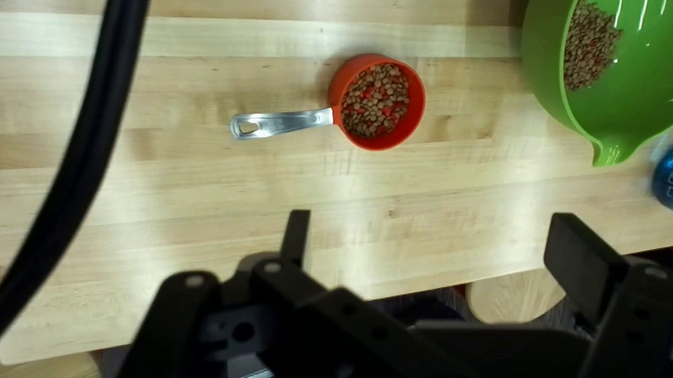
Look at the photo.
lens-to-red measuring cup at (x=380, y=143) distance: 14.0 inches
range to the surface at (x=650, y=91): 15.2 inches
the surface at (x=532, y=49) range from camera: 13.3 inches
